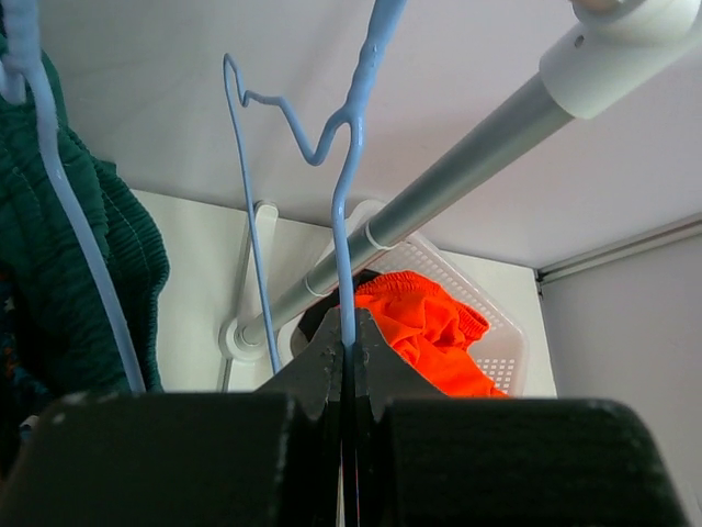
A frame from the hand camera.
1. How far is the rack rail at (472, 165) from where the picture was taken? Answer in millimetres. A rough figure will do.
~172 mm
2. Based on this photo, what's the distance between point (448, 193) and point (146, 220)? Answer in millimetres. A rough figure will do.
~180 mm
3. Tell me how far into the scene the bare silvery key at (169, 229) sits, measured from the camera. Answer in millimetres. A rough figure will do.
No bare silvery key visible
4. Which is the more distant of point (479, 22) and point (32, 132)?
Point (479, 22)
